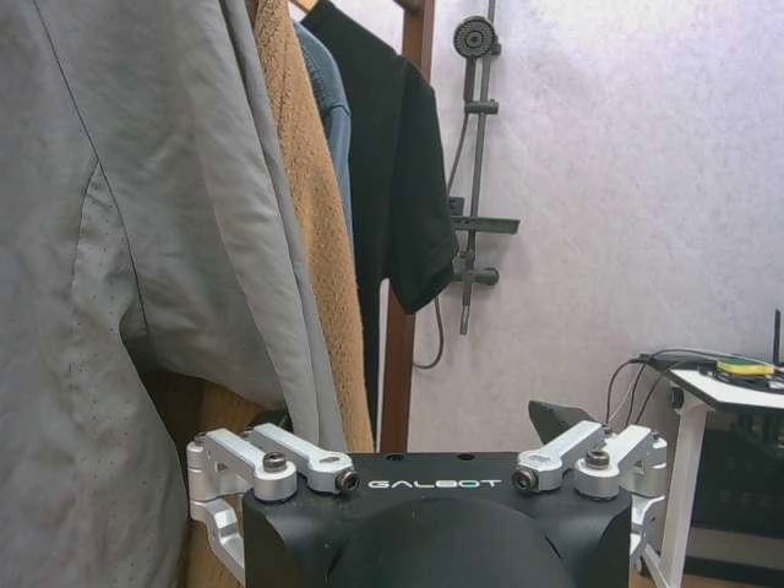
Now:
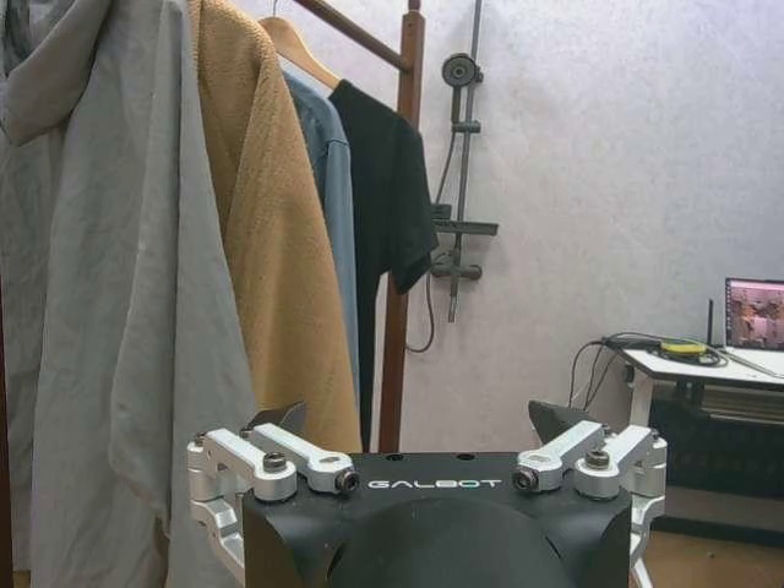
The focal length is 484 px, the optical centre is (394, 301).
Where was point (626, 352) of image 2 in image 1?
[674, 372]
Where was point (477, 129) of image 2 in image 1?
[494, 109]
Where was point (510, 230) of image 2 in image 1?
[531, 228]
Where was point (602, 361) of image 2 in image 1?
[644, 383]
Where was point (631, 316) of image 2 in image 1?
[673, 328]
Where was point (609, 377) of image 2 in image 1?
[653, 402]
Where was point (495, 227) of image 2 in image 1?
[515, 224]
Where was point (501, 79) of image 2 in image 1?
[522, 50]
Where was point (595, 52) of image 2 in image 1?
[633, 18]
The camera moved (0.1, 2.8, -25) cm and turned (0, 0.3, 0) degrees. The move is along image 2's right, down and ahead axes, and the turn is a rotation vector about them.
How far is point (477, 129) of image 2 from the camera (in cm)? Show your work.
In image 1: (494, 109)
Lens distortion: small
Corrected for the turn = (494, 109) rotated by (0, -0.3, 0) degrees = (491, 109)
Shift in y = 109 - 129 = -20 px
Pixels from centre = 109 - 301 = -192 px
Depth = (focal length * move down - pixels from centre * move ahead) / shift = (484 * 2.8 - (-192) * (-25)) / (-20) = (1355.2 - 4800) / (-20) = -3444.8 / (-20) = 172.2 cm
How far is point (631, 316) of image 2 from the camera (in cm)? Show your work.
In image 1: (673, 328)
Lens distortion: small
Corrected for the turn = (673, 328) rotated by (0, -0.3, 0) degrees = (670, 328)
Shift in x = 670 - 631 = 39 px
Pixels from centre = 670 - 394 = 276 px
Depth = (focal length * move right - pixels from centre * move ahead) / shift = (484 * 0.1 - 276 * (-25)) / 39 = (48.4 - (-6900)) / 39 = 6948.4 / 39 = 178.2 cm
